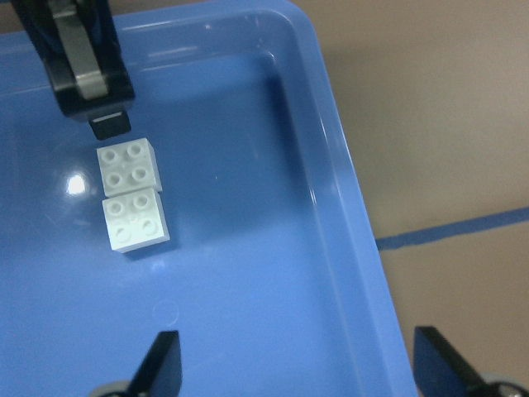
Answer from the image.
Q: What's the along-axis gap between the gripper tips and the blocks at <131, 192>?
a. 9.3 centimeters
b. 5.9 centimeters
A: a
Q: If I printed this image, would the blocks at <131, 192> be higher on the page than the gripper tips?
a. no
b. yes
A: b
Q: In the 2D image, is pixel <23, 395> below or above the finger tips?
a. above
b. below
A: b
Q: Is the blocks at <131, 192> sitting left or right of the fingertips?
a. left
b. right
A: a
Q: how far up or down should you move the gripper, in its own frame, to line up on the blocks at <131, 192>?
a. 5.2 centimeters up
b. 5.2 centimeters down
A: a
